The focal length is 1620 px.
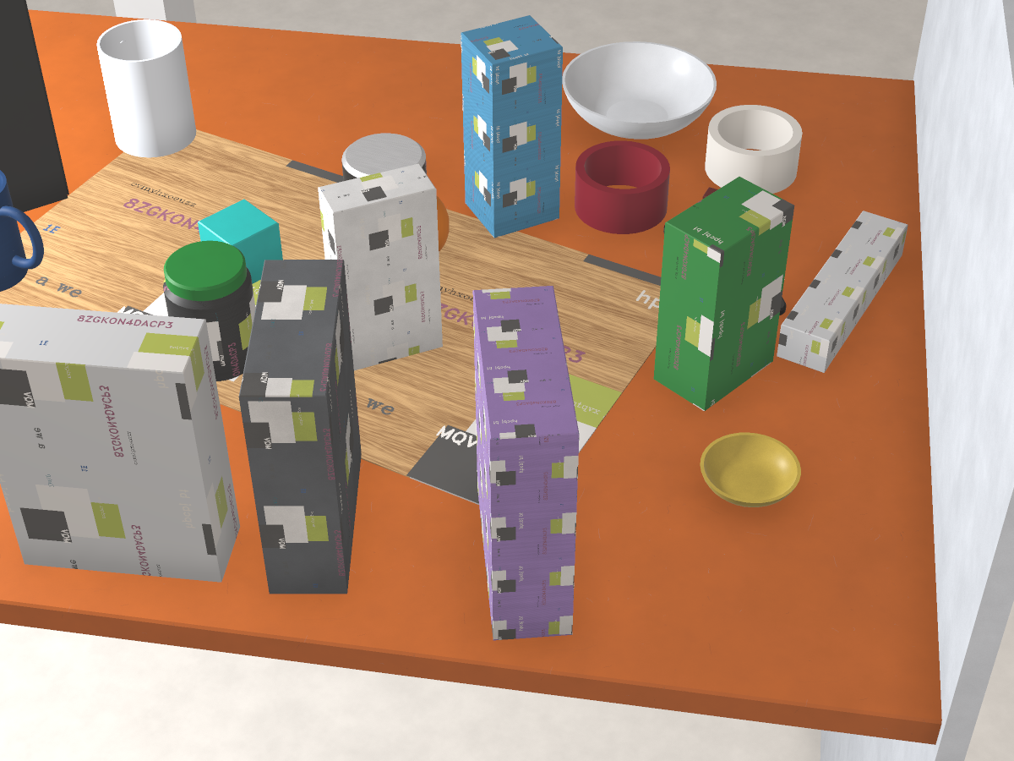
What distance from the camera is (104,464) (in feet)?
3.896

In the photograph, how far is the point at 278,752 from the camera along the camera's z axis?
2.090 m

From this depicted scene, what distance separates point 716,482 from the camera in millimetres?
1332

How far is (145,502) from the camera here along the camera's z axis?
3.969ft

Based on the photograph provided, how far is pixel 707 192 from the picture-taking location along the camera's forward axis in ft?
5.314

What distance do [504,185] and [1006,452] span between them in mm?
663

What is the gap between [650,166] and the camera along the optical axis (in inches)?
64.12

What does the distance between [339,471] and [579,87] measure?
2.331 feet

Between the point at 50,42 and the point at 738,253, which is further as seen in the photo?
the point at 50,42

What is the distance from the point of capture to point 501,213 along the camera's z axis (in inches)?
61.99

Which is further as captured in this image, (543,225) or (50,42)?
(50,42)

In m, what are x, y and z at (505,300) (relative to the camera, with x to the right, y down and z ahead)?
(-0.001, -0.058, 1.185)

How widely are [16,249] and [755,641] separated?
0.785 metres

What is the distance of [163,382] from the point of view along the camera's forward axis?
1.125 meters

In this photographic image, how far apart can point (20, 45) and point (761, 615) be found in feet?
2.839

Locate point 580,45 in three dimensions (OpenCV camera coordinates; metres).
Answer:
(0.154, -0.706, 3.418)

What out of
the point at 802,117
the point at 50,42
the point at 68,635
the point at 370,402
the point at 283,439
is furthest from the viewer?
the point at 68,635
